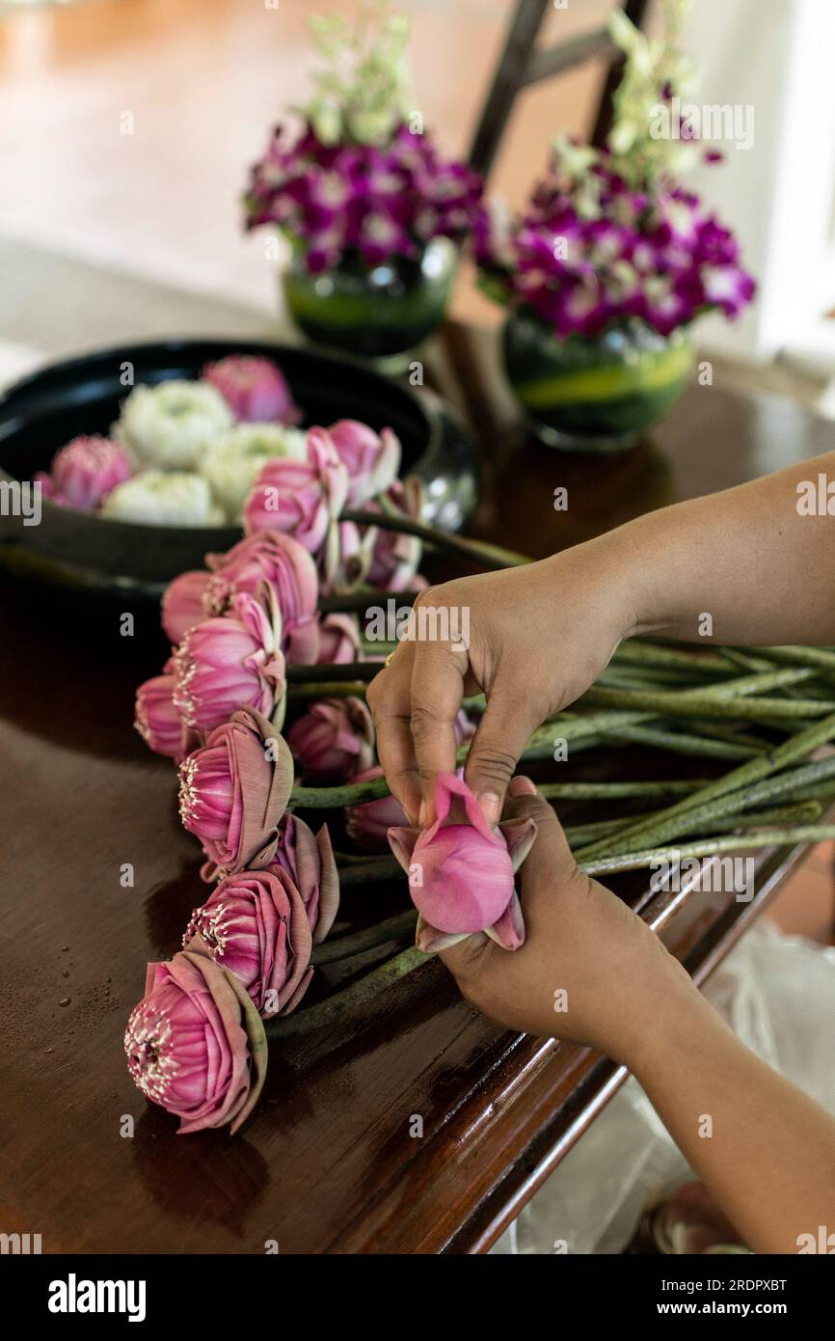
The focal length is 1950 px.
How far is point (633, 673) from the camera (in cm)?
123.8
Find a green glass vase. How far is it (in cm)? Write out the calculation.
Location: (594, 380)
Endpoints: (507, 374), (684, 385)
Span in the image = √((684 − 507)² + (385 − 374)²) = 177 px
Real span ≈ 14.5 cm
Depth = focal length × real span ÷ span in the image = 1950 × 14.5 ÷ 177 = 159.7 cm
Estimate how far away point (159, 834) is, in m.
1.174
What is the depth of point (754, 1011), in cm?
143.4
